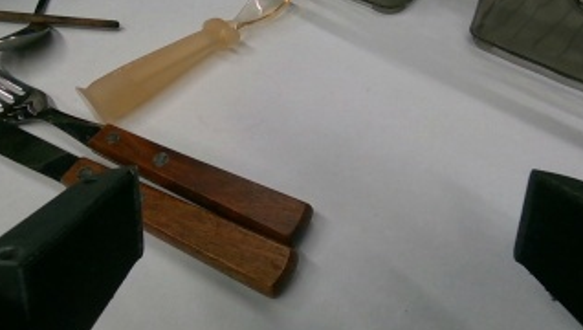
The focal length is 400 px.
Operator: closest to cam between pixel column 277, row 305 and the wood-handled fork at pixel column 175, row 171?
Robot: pixel column 277, row 305
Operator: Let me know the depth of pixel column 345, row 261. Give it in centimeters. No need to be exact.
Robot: 13
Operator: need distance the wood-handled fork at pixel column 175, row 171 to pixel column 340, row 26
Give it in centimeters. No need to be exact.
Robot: 12
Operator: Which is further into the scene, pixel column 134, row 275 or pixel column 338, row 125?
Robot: pixel column 338, row 125
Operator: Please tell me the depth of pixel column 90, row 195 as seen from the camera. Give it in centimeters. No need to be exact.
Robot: 7
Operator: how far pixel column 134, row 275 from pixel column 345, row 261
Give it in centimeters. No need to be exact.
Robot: 7
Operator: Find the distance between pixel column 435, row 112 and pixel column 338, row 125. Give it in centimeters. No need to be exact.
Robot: 4
